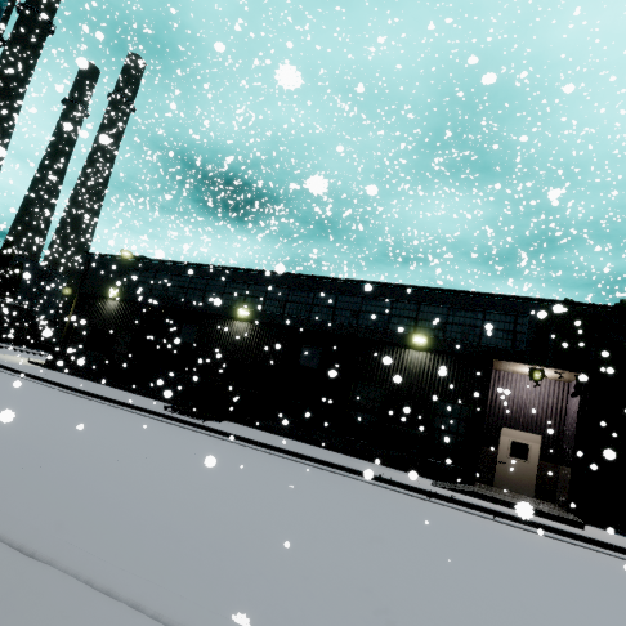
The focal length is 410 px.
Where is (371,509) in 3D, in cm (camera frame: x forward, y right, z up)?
(957, 135, -462)

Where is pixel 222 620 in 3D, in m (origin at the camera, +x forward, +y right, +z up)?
(3.02, -0.69, -2.32)

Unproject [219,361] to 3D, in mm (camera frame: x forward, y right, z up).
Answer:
(21208, -4899, -2559)

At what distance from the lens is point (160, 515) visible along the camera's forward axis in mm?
5700

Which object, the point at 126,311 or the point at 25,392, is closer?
the point at 25,392

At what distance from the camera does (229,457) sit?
11690mm

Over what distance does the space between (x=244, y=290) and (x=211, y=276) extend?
7.47 ft

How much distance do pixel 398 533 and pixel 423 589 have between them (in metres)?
2.58

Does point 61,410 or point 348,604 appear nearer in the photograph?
point 348,604

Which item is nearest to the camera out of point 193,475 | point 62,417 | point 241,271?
point 193,475

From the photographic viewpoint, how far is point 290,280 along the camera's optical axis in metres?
21.1

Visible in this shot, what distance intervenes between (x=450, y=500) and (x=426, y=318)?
829 cm

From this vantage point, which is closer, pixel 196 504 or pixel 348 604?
pixel 348 604

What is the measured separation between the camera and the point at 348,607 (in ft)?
14.5

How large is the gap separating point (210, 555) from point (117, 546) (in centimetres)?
106

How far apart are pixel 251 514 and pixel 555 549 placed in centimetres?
819

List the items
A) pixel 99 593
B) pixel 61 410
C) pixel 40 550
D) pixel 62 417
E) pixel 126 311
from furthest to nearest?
pixel 126 311 > pixel 61 410 > pixel 62 417 > pixel 40 550 > pixel 99 593

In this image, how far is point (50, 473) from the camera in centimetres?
637

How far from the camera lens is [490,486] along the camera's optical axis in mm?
17231

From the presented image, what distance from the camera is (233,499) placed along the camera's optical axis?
7.54 m

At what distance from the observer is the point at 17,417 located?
9907 mm

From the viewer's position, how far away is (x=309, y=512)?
7981mm

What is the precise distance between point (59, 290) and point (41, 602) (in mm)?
81863
